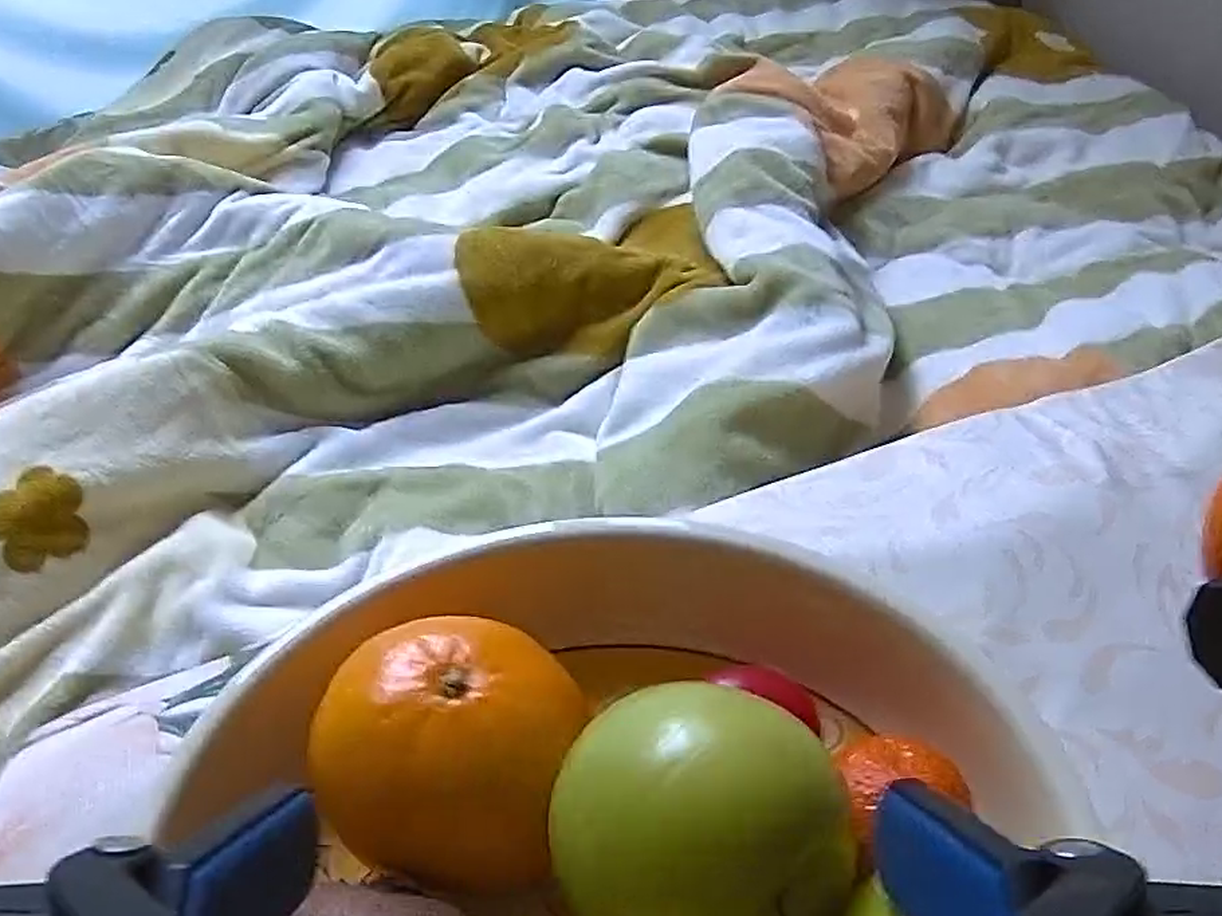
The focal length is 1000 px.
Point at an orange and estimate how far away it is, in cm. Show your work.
Position in the image: (441, 731)
Endpoints: (410, 876), (474, 617)
Apparent span = √((474 − 410)² + (876 − 617)²) = 267 px
Actual span ≈ 5.2 cm
Distance = focal length × actual span ÷ apparent span = 1000 × 5.2 ÷ 267 = 19.5 cm
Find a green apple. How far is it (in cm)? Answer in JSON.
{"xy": [702, 846], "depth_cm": 15.0}
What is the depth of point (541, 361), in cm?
59.8
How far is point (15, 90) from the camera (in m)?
1.055
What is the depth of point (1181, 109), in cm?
77.5
